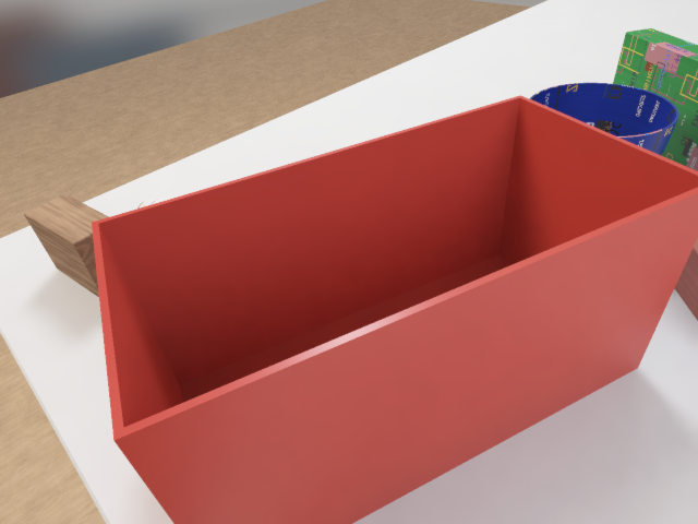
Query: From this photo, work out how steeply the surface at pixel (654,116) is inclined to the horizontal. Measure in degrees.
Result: 86°
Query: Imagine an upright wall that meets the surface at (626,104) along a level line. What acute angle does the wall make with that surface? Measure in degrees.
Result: 3°
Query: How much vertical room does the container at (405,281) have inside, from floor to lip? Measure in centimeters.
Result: 13.3 centimetres
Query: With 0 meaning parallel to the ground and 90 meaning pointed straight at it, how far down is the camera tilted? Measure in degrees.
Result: 39°
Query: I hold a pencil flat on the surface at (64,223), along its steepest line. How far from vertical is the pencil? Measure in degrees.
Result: 90°
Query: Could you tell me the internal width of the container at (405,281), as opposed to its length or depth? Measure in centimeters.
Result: 13.1 centimetres
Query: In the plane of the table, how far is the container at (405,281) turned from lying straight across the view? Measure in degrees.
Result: 26°
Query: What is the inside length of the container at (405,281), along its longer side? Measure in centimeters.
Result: 26.7 centimetres
